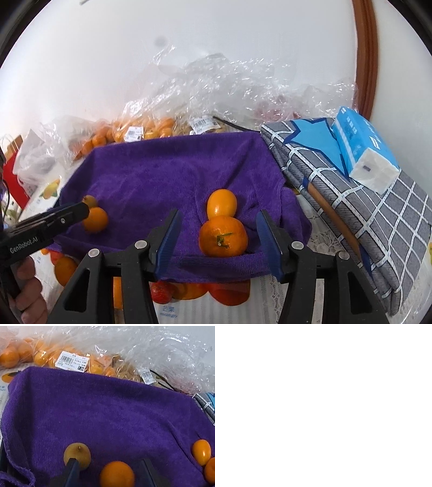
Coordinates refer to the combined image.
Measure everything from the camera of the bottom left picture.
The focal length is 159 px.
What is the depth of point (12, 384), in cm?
18.1
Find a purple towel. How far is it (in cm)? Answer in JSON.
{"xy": [102, 410], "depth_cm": 23.2}
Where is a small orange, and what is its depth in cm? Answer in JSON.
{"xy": [117, 479], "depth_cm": 11.9}
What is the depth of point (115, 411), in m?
0.24
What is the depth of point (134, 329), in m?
0.33
